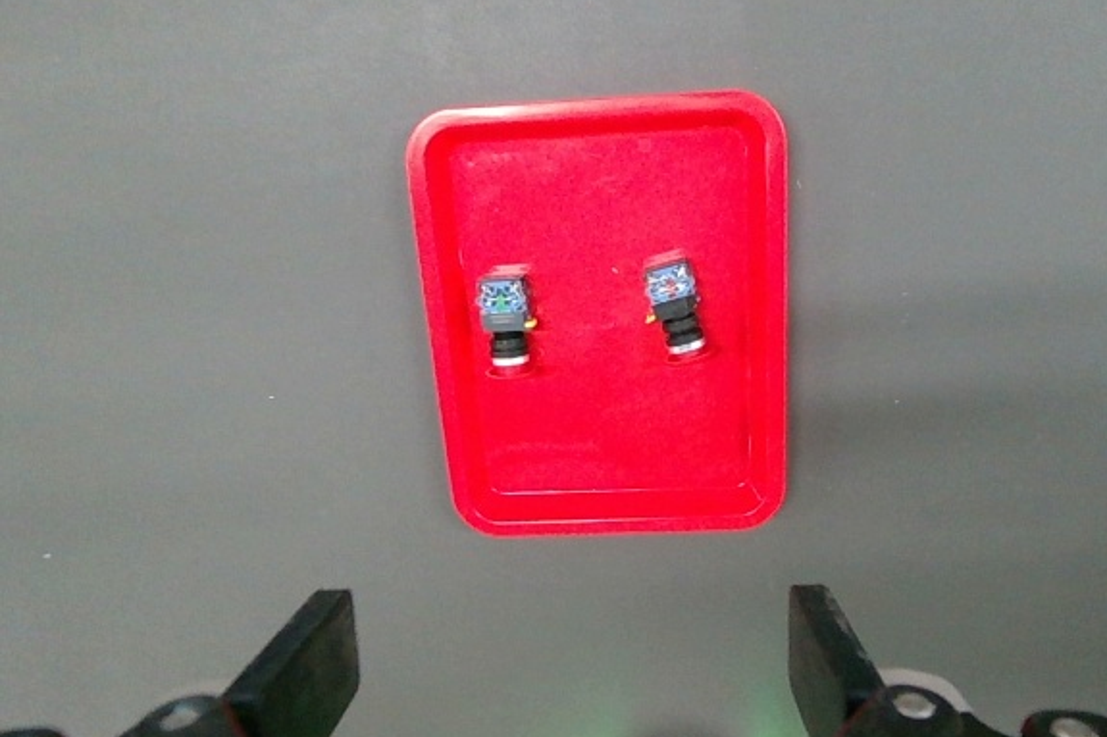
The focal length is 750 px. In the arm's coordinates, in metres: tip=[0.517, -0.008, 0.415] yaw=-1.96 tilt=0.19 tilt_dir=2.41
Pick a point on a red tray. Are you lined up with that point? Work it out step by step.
Red tray: pixel (613, 437)
Going straight down, the gripper lands at: (642, 293)
Error right in the image ≈ -0.025 m
Error up in the image ≈ -0.118 m
Image right, in the arm's axes = (cos(yaw), sin(yaw)) = (cos(-1.96), sin(-1.96)) = (-0.379, -0.925)
Image up, in the arm's axes = (-sin(yaw), cos(yaw)) = (0.925, -0.379)
Move = error right × image right + error up × image up = -0.025 × (-0.379, -0.925) + (-0.118) × (0.925, -0.379) = (-0.100, 0.068) m
Target = tip + move = (0.517, -0.008) + (-0.100, 0.068) = (0.417, 0.060) m
Distance to move = √((-0.100)² + 0.068²) = 0.121 m
Lined up (within 0.02 m)? 0.121 ≥ 0.02, so no
